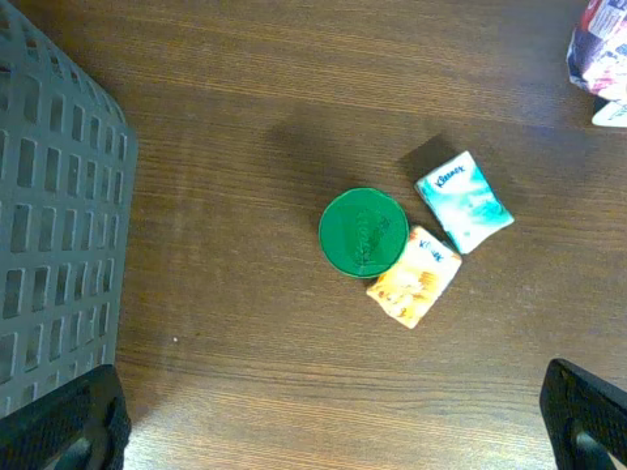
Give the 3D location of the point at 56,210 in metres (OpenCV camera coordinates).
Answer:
(-0.170, -0.016, 0.290)

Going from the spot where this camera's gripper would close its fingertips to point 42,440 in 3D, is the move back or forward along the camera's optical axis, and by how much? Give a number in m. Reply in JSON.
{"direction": "back", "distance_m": 0.022}

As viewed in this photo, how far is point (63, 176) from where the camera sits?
0.292 metres

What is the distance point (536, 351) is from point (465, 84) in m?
0.255

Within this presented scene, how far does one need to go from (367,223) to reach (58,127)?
8.47 inches

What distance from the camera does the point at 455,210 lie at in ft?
1.163

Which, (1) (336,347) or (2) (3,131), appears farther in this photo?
(1) (336,347)

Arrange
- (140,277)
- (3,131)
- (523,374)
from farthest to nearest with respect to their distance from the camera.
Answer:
(140,277), (523,374), (3,131)

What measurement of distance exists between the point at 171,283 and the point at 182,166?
0.111m

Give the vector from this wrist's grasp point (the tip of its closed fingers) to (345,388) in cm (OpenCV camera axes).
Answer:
(2.6, 10.7, 29.4)

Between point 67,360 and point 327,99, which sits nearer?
point 67,360

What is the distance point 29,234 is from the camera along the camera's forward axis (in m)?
0.263

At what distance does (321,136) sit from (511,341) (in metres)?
0.257

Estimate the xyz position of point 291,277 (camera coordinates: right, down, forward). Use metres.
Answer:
(-0.019, 0.039, 0.396)

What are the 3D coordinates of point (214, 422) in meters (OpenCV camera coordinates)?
(-0.091, 0.175, 0.399)

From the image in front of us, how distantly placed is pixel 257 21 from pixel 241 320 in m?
0.283

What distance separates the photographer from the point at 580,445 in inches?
3.12

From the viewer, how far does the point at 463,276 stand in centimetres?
38.2

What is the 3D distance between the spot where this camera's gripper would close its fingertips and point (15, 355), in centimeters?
25.0

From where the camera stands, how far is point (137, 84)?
414 millimetres

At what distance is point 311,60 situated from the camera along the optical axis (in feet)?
1.312

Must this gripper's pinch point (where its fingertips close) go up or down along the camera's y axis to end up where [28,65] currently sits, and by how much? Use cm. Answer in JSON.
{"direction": "up", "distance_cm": 13.0}

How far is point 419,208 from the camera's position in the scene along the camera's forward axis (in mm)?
387

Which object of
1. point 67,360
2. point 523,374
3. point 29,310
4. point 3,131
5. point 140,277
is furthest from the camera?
point 140,277

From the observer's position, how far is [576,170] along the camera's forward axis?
14.77 inches

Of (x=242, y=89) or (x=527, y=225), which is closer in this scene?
(x=527, y=225)

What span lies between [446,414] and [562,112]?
0.298m
